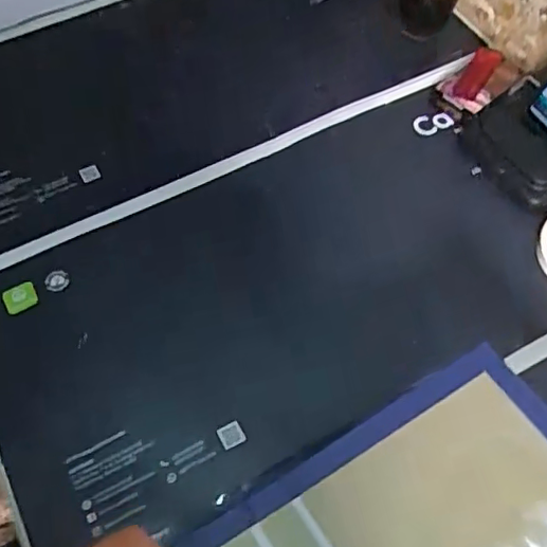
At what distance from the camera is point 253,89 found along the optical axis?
795mm

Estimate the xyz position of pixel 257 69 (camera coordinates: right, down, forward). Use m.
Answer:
(-0.023, -0.264, 0.779)

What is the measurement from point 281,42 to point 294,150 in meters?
0.249

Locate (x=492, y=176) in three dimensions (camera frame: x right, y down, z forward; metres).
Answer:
(0.205, -0.091, 0.579)

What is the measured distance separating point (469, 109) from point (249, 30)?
1.000 feet

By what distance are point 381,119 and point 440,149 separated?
0.216 ft

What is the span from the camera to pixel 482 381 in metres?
0.346

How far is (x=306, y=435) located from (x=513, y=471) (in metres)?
0.159

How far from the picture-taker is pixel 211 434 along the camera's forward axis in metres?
0.431

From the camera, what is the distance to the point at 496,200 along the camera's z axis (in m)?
0.566

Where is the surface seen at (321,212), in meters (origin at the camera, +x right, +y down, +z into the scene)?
(0.043, -0.057, 0.569)

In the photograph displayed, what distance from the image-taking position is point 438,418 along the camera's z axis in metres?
0.333

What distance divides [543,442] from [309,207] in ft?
1.010

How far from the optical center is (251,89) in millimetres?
798

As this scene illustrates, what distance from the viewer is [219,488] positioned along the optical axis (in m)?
0.418

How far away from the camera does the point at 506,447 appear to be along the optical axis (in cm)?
32.5

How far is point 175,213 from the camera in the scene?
54.4cm
